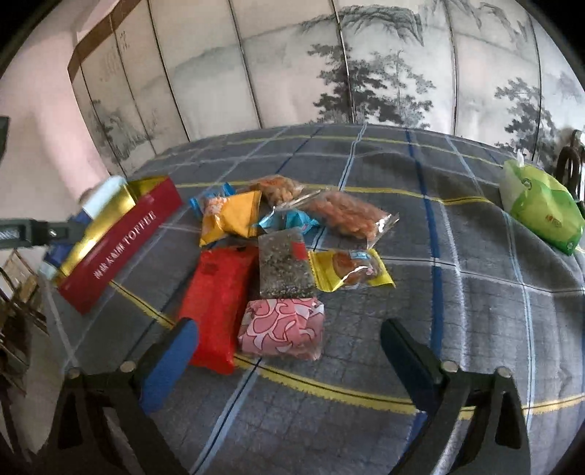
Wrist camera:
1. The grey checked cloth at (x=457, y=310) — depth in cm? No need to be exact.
13 cm
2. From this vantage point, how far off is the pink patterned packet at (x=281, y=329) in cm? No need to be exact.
13 cm
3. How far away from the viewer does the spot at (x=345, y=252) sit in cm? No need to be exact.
16 cm
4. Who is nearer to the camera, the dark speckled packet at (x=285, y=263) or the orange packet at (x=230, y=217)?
the dark speckled packet
